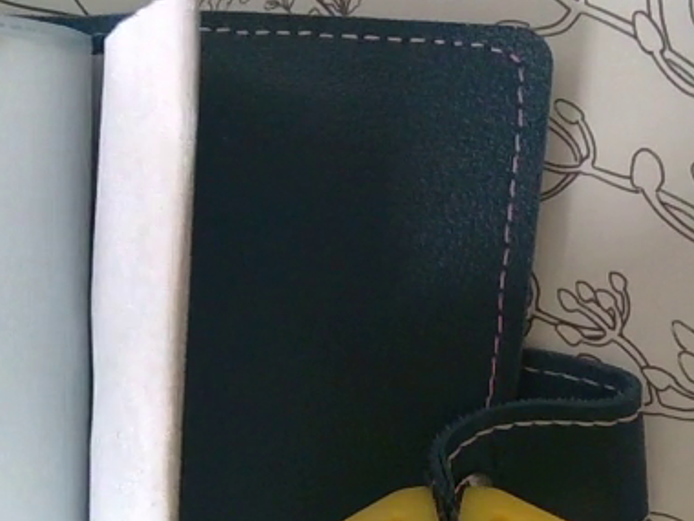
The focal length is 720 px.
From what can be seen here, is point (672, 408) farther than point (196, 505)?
No

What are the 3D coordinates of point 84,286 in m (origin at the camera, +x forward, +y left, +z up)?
(0.105, 0.036, -0.004)

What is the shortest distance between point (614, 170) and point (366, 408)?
0.05 meters

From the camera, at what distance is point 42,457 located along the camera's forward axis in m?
0.10

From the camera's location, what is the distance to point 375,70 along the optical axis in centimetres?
9.7

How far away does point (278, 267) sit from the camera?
0.10 m

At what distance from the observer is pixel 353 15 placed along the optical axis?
103 mm

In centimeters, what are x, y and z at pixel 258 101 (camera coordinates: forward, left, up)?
(10.4, 1.2, 2.3)

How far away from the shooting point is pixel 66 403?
0.342 feet

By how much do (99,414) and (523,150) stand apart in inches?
2.62

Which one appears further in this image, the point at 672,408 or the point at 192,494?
the point at 192,494

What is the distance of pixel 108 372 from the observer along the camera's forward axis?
0.10m

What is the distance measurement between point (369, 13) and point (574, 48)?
0.03 meters

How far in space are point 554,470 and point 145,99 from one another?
0.226ft

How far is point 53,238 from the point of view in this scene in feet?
0.33

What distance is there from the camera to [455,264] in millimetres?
96

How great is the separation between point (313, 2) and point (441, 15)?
0.02 metres

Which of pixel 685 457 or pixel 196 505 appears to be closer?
pixel 685 457

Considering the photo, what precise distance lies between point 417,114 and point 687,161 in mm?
36

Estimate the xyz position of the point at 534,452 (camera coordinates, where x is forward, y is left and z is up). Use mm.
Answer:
(92, -25, -25)

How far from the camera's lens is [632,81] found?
3.49 inches
